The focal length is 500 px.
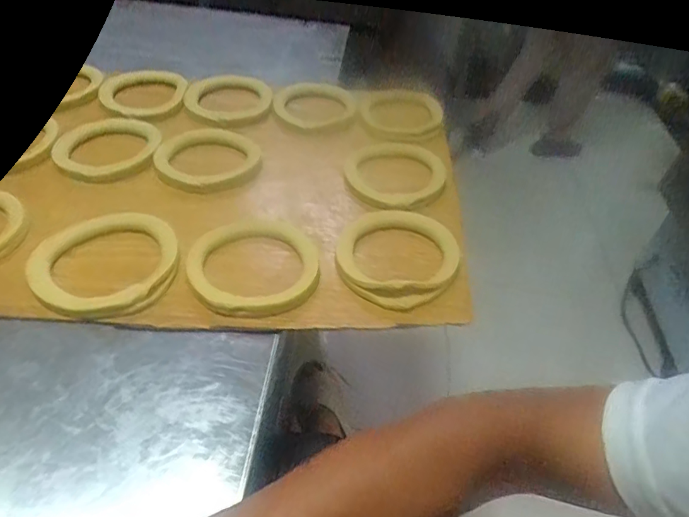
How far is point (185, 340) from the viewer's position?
0.530m

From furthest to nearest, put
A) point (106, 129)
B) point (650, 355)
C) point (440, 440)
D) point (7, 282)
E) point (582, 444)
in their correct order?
point (106, 129) > point (7, 282) > point (650, 355) > point (440, 440) > point (582, 444)

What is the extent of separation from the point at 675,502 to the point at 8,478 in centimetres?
49.0

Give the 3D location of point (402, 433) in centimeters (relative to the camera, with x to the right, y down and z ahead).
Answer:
(4.4, 13.2, 37.9)

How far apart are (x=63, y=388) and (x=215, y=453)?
6.57 inches

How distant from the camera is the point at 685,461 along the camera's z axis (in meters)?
0.262

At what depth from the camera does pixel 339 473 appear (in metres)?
0.361

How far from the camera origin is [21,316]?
0.552 metres

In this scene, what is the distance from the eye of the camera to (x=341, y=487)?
35.6 centimetres

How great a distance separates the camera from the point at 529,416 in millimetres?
354

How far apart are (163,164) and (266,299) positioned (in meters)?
0.307

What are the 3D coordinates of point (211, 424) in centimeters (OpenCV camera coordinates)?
(-12.2, 15.2, 46.2)

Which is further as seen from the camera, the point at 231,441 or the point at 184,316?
the point at 184,316

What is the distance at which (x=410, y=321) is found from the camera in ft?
1.827

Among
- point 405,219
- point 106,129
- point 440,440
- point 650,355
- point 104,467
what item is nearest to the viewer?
point 440,440

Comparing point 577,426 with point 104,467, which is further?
point 104,467

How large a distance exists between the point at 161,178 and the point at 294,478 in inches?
20.51

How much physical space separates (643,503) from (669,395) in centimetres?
6.1

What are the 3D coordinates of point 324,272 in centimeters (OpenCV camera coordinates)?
(-2.3, 1.7, 59.9)

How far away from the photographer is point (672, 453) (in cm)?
26.8

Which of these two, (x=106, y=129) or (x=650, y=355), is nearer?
(x=650, y=355)

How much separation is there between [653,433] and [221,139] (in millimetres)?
720

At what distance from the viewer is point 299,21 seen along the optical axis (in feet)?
4.282
